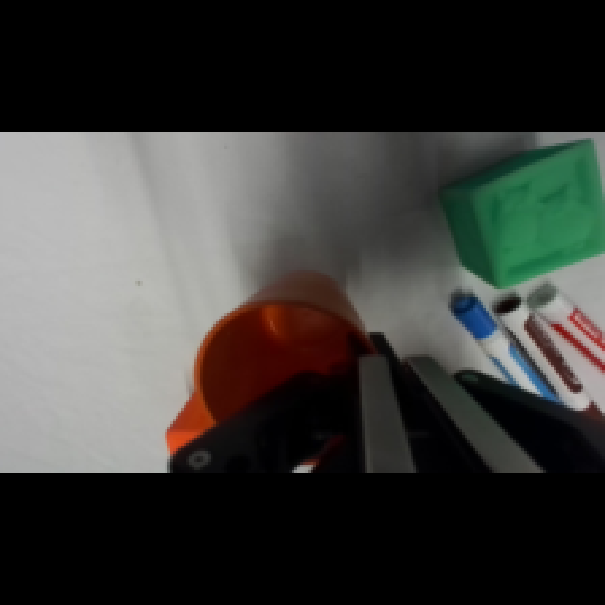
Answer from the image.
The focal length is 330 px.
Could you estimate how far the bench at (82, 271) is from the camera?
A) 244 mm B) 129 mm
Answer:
A)
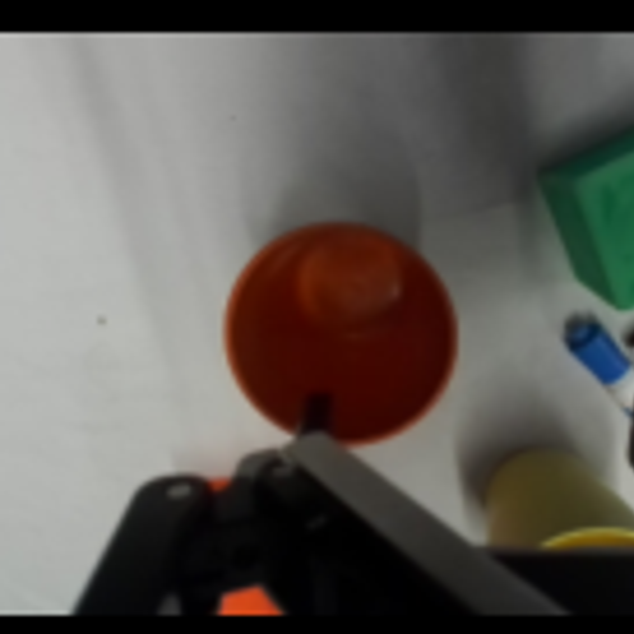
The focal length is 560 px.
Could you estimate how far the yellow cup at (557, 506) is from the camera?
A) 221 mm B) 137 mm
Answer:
A)
